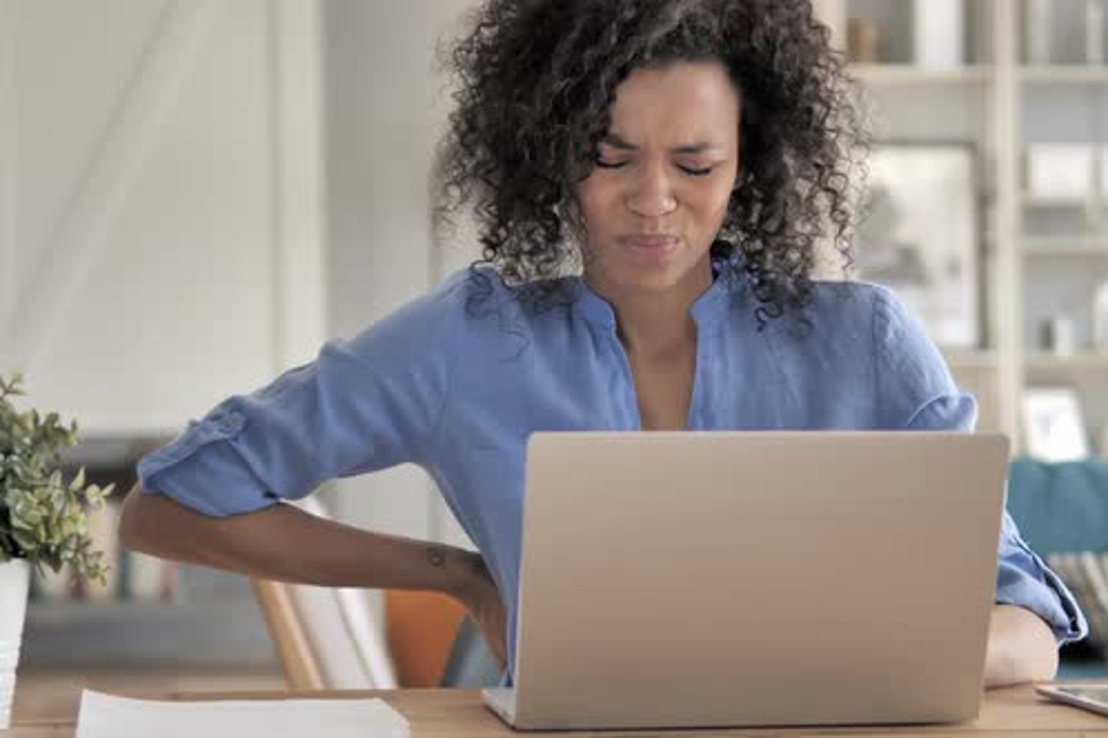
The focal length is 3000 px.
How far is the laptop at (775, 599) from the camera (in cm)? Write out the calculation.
Edges: (518, 583), (997, 579)
Physical size ≈ 35.0 cm
Size in pixels = √((997 − 518)² + (583 − 579)²) = 479 px
Depth = focal length × physical size / size in pixels = 3000 × 35.0 / 479 = 219.2 cm
